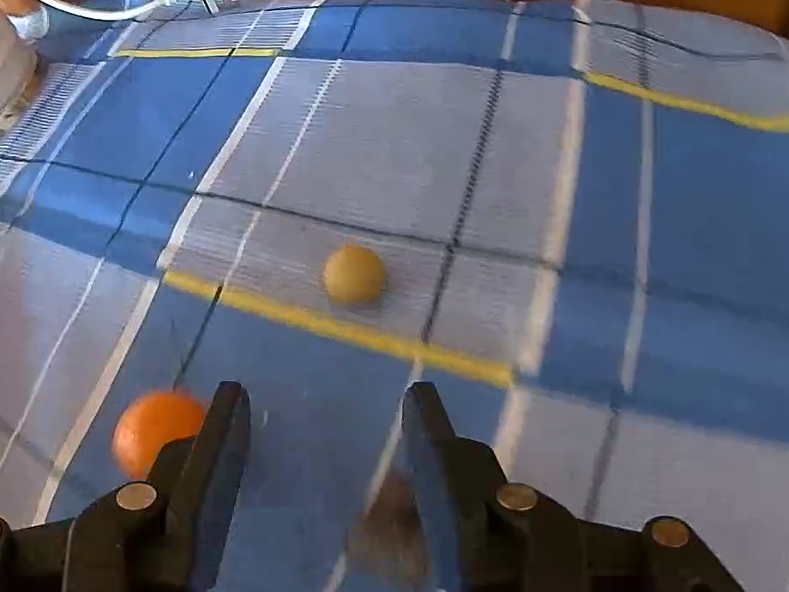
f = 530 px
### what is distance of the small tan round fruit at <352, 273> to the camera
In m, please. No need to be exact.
0.20 m or so.

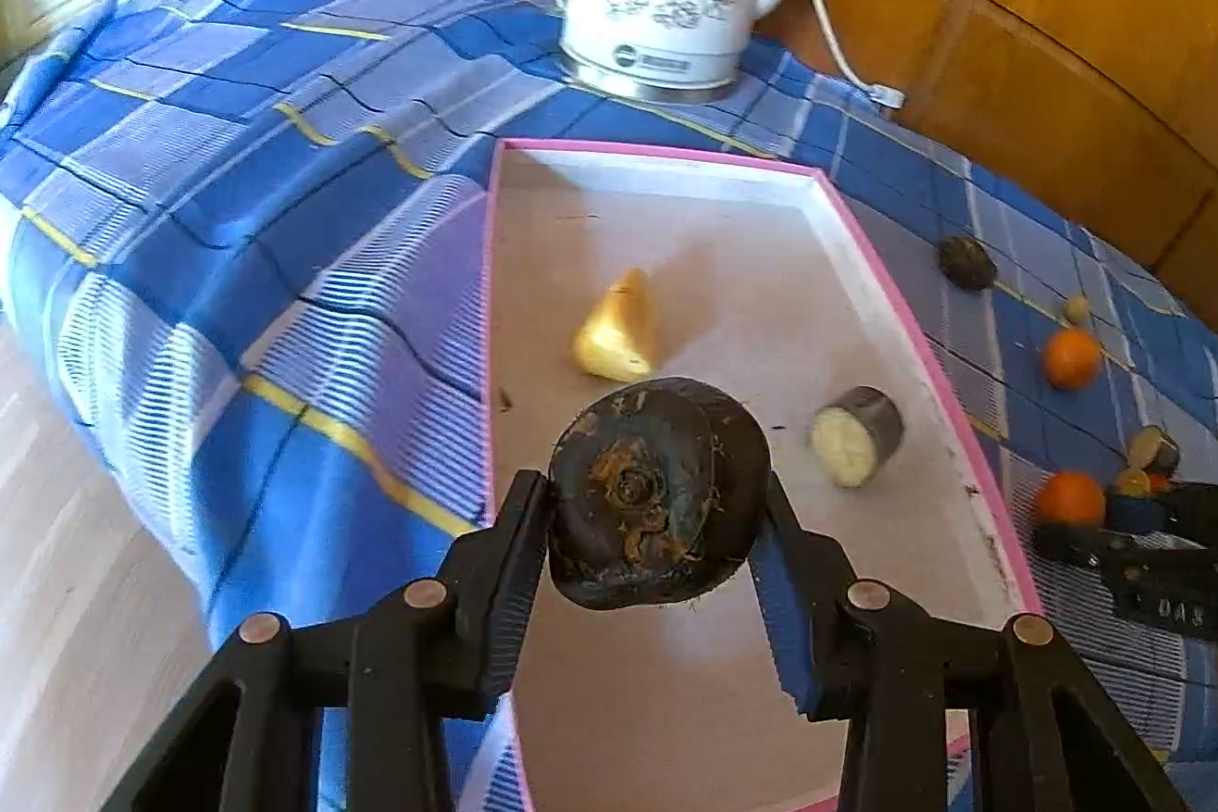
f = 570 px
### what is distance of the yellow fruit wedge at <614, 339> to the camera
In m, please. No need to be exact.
0.20 m or so.

